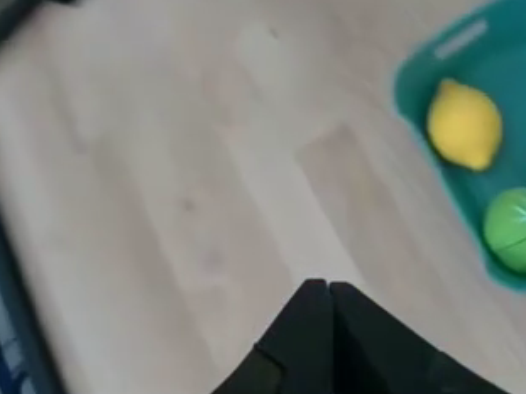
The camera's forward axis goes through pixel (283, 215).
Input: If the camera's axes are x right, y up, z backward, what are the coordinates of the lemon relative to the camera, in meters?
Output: [0.104, 0.050, -0.310]
